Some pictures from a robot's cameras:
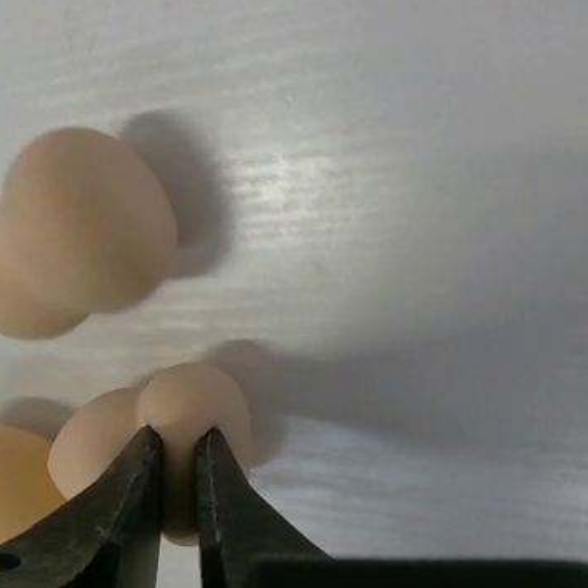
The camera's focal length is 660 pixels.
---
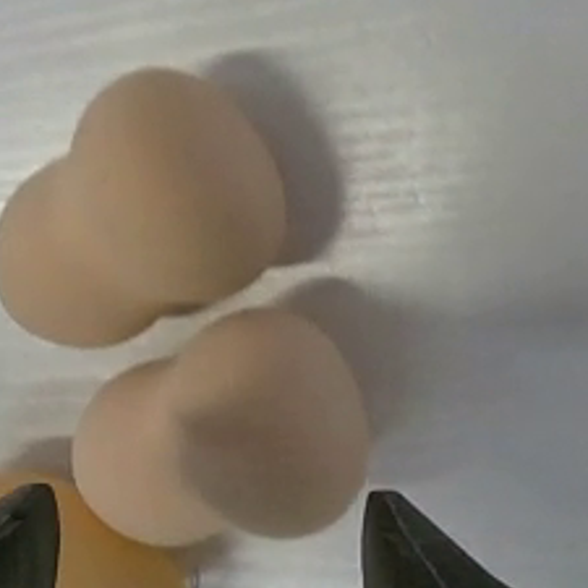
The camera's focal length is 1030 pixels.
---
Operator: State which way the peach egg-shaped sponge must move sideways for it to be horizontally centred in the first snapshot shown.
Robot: right
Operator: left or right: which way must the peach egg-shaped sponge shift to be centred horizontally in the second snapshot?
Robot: right
